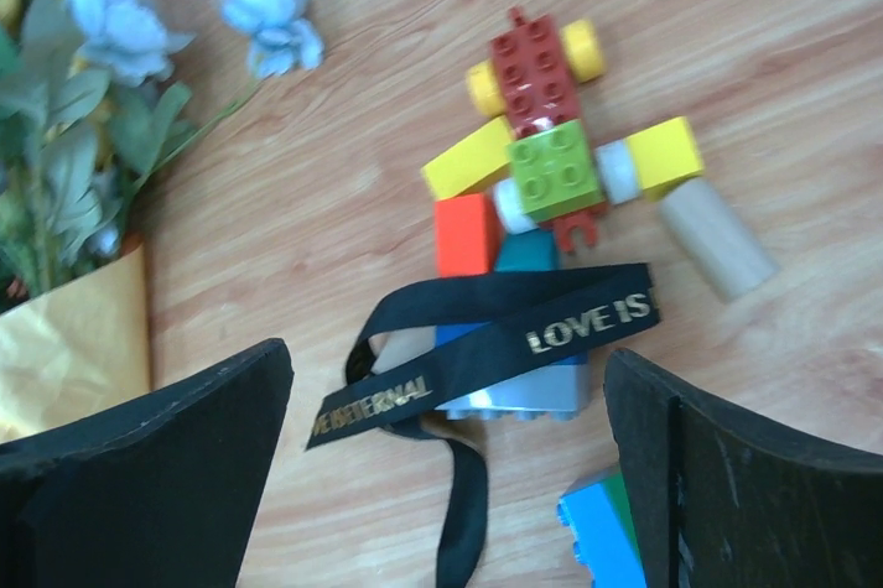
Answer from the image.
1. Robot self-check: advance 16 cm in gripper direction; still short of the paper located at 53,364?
No.
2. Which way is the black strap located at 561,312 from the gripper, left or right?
To center on the black strap located at 561,312, the arm must translate right.
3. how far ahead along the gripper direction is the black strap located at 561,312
Looking down the gripper's axis, the fingertips are behind the black strap located at 561,312 by 5.3 cm.
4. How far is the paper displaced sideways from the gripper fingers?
Compared with the fingertips, the paper sits off to the side by 23.3 cm to the left.
